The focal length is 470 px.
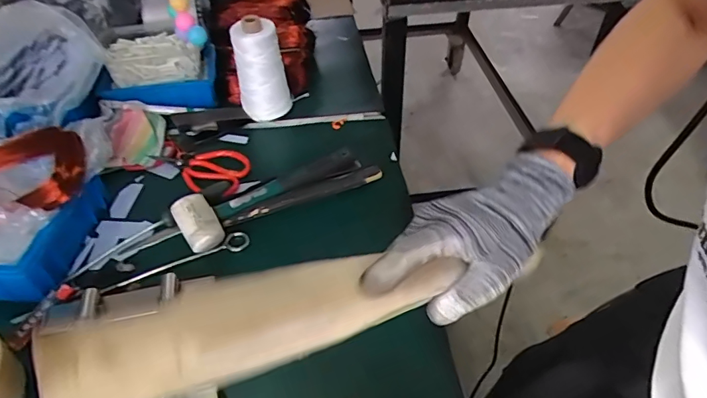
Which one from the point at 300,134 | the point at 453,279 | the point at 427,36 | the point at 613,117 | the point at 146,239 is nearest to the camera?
the point at 453,279

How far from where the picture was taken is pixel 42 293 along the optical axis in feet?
1.867

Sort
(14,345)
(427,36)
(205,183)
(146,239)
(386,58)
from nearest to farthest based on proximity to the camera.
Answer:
(14,345) < (146,239) < (205,183) < (386,58) < (427,36)

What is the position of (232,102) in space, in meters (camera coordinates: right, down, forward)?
(-0.221, -0.176, 0.855)

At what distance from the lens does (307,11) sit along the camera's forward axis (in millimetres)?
1014

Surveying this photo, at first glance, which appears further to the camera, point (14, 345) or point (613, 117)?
point (14, 345)

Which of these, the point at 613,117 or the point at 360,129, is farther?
the point at 360,129

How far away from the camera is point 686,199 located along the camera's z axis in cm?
147.3

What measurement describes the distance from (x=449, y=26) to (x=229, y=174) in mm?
1723

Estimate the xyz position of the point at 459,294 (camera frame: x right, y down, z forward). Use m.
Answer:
(0.068, 0.062, 0.303)

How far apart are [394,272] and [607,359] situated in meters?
0.216

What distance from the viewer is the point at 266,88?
2.524 ft

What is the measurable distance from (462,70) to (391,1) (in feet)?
4.151

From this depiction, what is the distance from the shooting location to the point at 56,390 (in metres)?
0.182

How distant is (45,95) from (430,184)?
4.055ft

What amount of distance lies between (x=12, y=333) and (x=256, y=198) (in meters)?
0.323

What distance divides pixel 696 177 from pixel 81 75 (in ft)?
5.496

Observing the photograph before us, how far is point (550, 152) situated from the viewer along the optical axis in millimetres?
342

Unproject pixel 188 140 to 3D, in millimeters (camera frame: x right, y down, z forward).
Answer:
(-275, -97, 779)

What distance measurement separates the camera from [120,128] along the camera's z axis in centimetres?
71.7

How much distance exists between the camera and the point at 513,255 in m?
0.311

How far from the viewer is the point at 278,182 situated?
26.88 inches

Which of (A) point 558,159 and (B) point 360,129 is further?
(B) point 360,129
